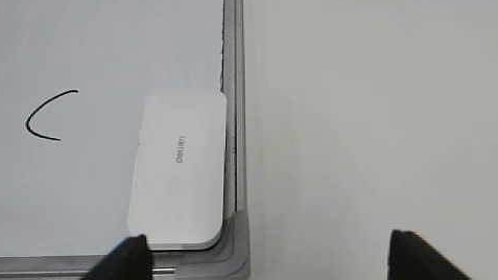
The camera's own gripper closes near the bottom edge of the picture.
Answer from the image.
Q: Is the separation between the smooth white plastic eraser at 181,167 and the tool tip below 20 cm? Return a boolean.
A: false
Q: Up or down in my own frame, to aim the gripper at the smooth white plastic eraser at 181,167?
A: down
